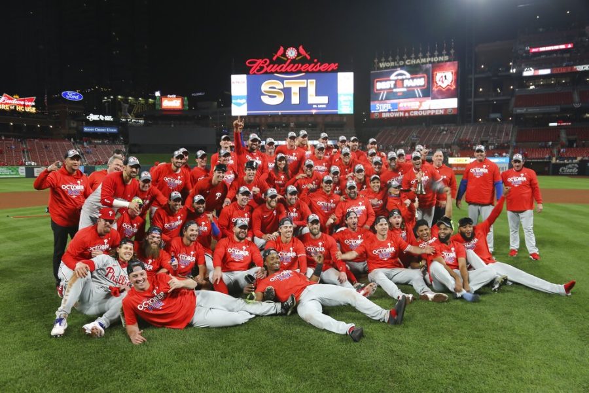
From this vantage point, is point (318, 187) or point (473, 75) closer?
point (318, 187)

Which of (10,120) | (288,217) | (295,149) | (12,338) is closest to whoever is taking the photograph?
(12,338)

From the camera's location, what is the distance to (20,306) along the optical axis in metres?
5.86

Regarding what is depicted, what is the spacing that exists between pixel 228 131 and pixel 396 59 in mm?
29920

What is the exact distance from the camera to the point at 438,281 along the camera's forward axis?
6199mm

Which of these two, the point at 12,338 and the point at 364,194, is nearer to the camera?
the point at 12,338

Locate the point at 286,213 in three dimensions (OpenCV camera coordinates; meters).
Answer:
(-0.16, 0.36, 7.85)

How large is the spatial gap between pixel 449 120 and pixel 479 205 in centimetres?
5331

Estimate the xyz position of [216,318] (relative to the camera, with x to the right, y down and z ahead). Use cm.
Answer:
(-108, 170, 502)

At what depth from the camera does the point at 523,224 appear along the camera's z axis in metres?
8.51

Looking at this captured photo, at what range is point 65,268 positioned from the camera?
5.54 metres

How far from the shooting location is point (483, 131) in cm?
5106

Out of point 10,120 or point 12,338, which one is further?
point 10,120

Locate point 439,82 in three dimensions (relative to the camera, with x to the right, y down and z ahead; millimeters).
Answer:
(18620, -14585, 46156)

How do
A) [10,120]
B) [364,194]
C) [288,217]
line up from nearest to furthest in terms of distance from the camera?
[288,217]
[364,194]
[10,120]

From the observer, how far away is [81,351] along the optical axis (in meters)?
4.35

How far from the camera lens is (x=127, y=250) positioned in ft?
17.4

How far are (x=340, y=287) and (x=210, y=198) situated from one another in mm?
4060

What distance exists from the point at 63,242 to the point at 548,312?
8246mm

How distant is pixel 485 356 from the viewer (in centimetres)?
409

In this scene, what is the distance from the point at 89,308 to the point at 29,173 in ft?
136

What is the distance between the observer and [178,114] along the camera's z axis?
6512 centimetres

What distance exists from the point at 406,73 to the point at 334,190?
4339cm
